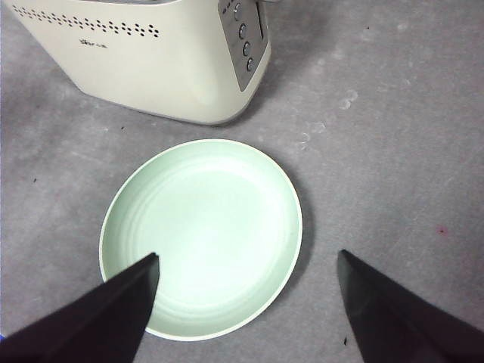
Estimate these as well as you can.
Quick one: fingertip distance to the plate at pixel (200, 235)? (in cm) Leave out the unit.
23.3
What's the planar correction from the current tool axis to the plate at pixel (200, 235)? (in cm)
left 4.9 / down 10.7
